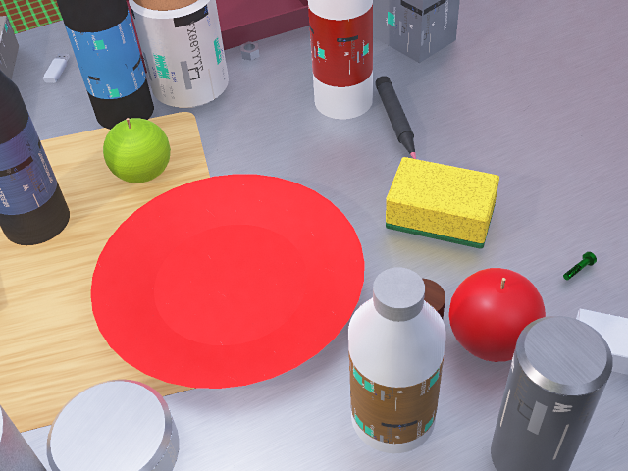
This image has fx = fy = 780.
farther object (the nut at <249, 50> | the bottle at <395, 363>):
nut
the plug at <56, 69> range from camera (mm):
853
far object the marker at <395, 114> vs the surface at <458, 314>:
marker at <395, 114>
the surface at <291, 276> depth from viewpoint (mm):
647
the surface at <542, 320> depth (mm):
449
